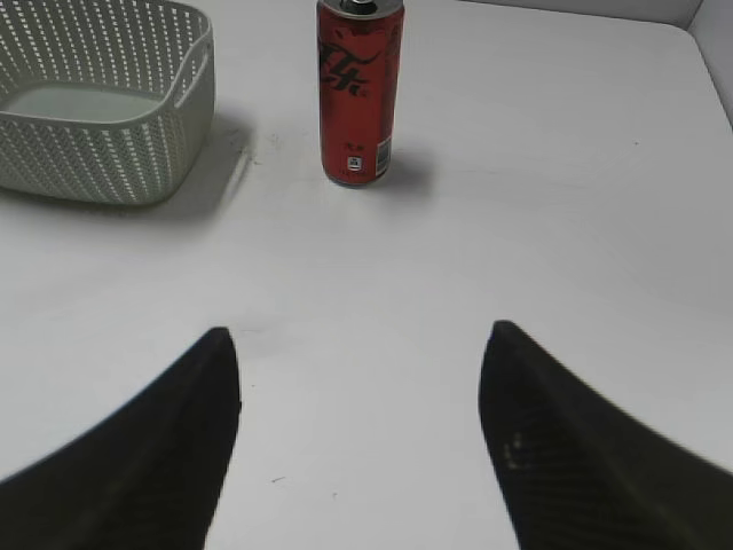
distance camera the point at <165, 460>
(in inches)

3.2 inches

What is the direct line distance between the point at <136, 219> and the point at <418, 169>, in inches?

8.5 inches

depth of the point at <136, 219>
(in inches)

15.9 inches

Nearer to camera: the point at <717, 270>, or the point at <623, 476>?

The point at <623, 476>

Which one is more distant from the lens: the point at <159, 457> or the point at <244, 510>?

The point at <244, 510>

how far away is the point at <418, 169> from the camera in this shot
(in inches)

17.8 inches

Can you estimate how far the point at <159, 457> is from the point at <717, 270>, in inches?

16.6 inches

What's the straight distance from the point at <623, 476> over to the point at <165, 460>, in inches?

2.4 inches

